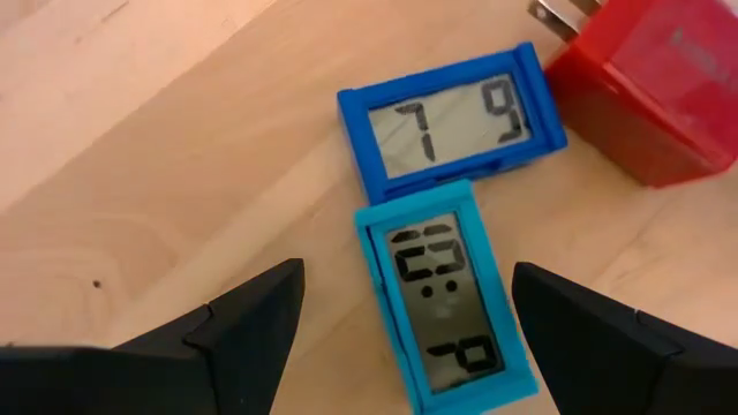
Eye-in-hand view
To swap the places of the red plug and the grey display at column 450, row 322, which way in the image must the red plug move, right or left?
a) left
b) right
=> a
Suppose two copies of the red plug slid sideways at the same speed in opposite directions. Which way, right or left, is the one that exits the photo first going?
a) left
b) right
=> b
